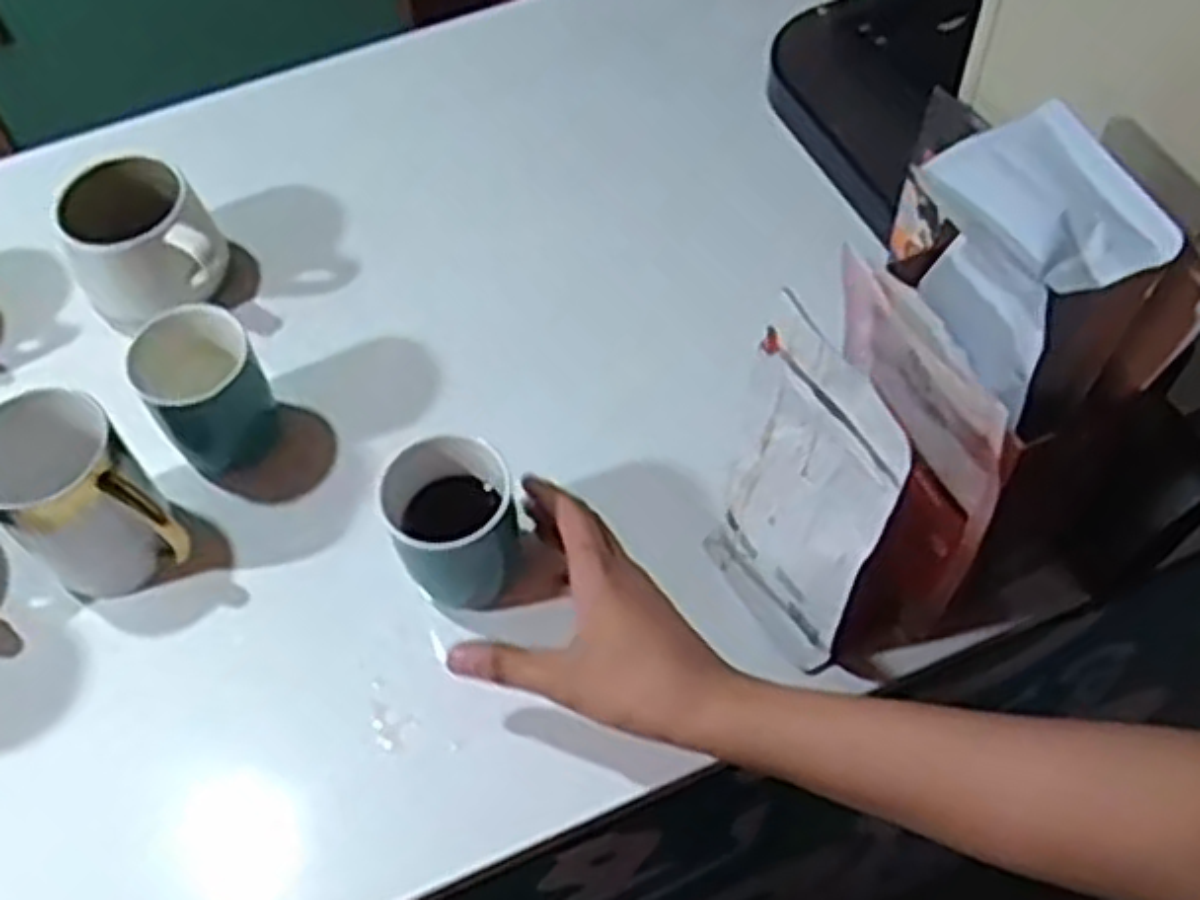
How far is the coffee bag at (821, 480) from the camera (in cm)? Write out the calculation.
Edges: (819, 329), (799, 670)
Physical span ≈ 16.0 cm
Apparent span = sqrt((819 - 799)^2 + (670 - 329)^2) = 342 px
Focal length ≈ 1160 px
Distance from the camera = focal length * physical span / apparent span = 1160 * 16.0 / 342 = 54.3 cm
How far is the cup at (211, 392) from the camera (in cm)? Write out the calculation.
Edges: (166, 312), (243, 467)
Physical span ≈ 9.8 cm
Apparent span = sqrt((243 - 166)^2 + (467 - 312)^2) = 173 px
Distance from the camera = focal length * physical span / apparent span = 1160 * 9.8 / 173 = 65.7 cm
